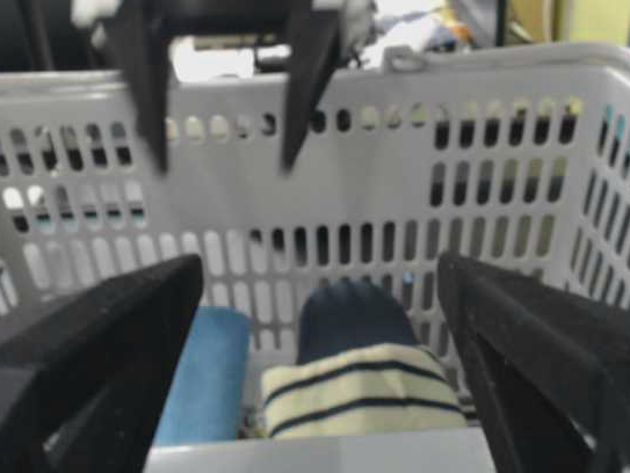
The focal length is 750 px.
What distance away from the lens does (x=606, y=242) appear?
417 millimetres

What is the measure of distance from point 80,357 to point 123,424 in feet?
0.09

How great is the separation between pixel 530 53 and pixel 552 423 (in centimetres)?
31.6

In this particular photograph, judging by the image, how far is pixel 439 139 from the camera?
0.41m

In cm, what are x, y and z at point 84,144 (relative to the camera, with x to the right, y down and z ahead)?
(-12.8, -5.1, 41.8)

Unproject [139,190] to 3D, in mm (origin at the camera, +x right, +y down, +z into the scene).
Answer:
(-100, -26, 428)

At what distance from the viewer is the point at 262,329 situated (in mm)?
495

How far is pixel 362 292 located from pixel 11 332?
14.42 inches

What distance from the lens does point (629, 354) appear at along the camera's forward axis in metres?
0.09

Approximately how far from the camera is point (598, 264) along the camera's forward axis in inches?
17.32

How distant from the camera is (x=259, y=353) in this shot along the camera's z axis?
1.614 feet

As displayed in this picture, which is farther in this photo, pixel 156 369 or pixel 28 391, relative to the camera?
pixel 156 369

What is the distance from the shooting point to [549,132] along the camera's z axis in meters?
0.42

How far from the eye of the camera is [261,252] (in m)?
0.46

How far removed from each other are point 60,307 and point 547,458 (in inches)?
3.04

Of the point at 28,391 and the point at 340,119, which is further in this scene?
the point at 340,119

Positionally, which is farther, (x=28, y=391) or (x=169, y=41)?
(x=169, y=41)
